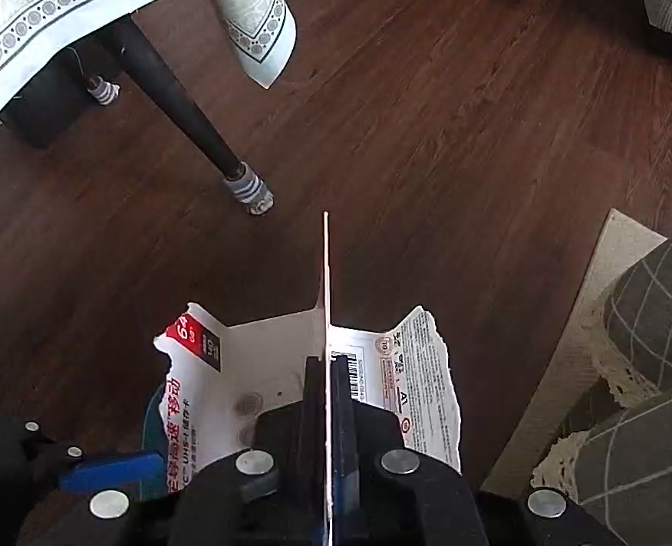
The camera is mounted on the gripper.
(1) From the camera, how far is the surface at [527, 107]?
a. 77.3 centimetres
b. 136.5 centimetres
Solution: a
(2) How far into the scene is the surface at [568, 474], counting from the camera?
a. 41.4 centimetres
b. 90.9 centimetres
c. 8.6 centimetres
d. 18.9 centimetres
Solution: d
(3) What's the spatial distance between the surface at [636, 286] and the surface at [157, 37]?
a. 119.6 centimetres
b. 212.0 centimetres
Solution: a
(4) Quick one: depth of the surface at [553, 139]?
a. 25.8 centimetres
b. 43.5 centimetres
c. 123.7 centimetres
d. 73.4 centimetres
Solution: d
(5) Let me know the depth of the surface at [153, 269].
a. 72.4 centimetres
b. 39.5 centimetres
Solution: a
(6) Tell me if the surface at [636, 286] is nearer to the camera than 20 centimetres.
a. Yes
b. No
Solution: b
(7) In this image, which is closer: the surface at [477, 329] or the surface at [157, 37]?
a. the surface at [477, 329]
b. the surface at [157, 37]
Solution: a
